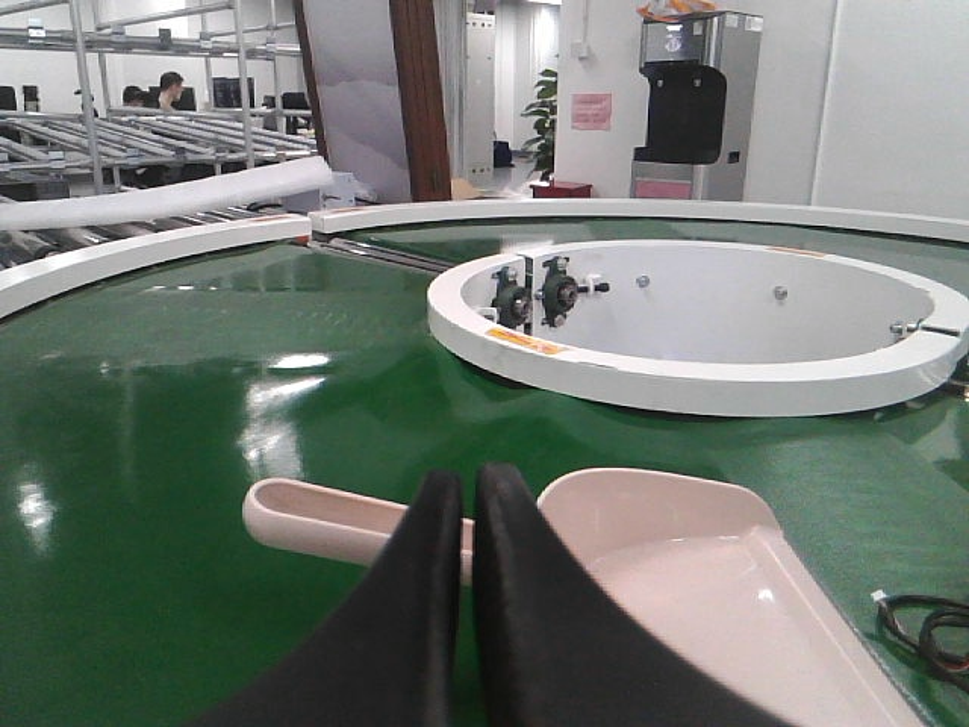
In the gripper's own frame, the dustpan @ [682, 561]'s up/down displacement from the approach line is 203 mm down.
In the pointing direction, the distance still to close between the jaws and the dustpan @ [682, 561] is 241 mm.
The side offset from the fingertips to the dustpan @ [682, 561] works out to 125 mm right.
